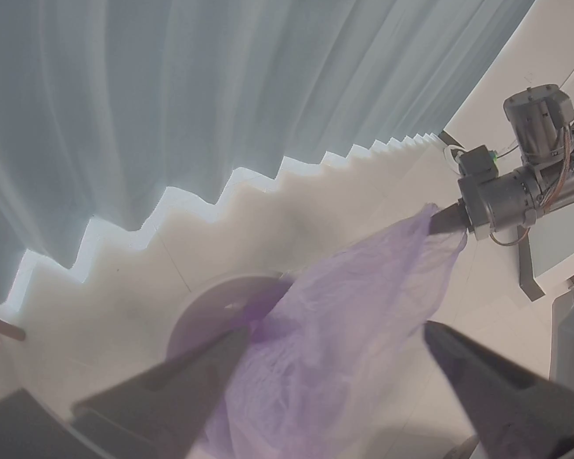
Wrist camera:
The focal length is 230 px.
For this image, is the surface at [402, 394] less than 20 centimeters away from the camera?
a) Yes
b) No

b) No

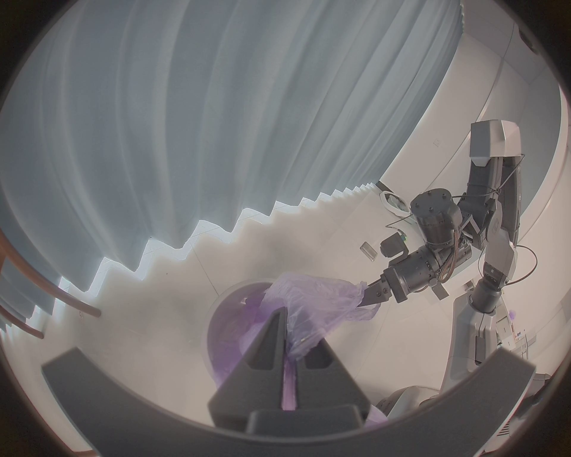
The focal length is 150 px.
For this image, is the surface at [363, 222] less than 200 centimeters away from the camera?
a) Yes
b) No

a) Yes

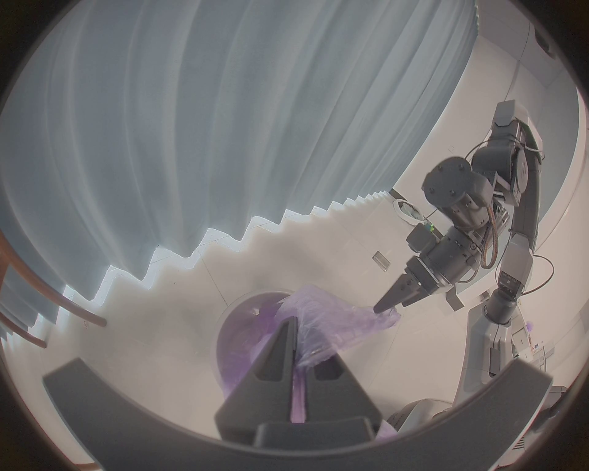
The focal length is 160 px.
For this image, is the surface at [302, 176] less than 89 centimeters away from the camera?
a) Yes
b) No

a) Yes

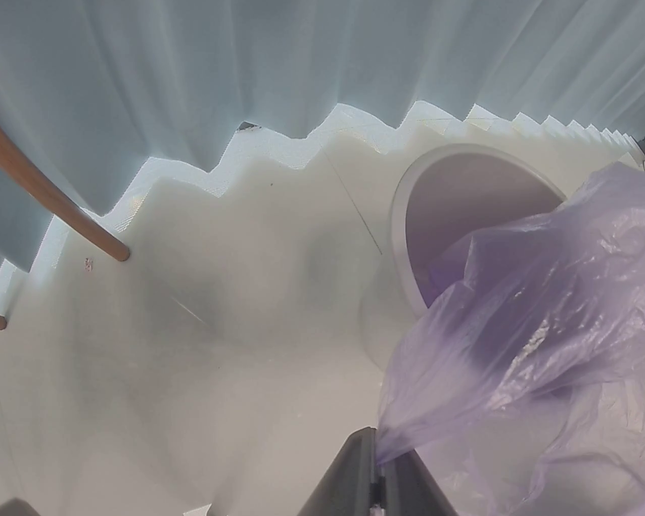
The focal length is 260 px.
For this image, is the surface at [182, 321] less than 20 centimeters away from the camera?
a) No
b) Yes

a) No

